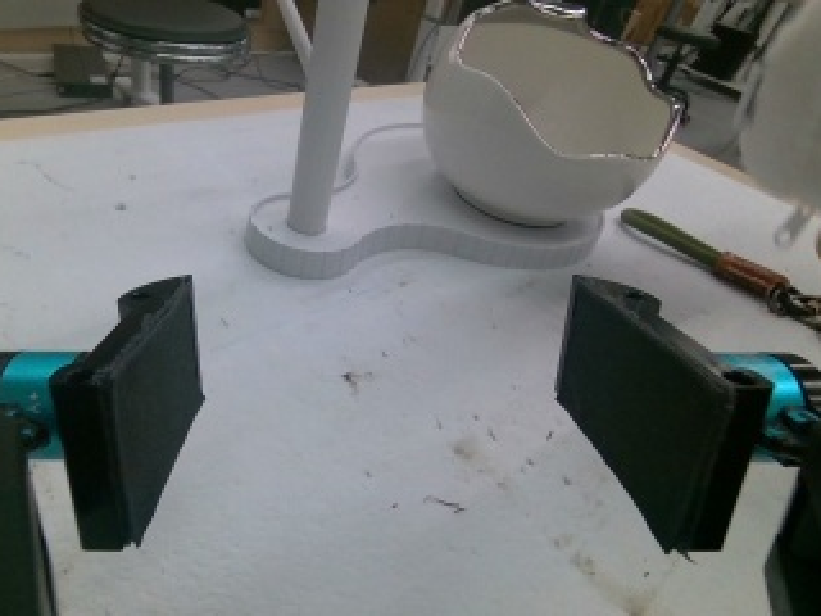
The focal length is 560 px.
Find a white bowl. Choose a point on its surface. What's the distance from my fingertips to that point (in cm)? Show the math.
Where the fingertips would meet: at (378, 345), depth ≈ 11.4 cm
White bowl: at (552, 121), depth ≈ 34.1 cm
Forward = object depth - fingertip depth = 34.1 - 11.4 = 22.7 cm
Right of the fingertips ≈ 12.6 cm
Down from the fingertips ≈ -12.2 cm
Straight-line distance = √(forward² + right² + down²) = √(22.7² + 12.6² + (-12.2)²) = 28.7 cm
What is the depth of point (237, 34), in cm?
105.3
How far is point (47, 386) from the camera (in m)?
0.080
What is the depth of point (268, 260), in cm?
27.0
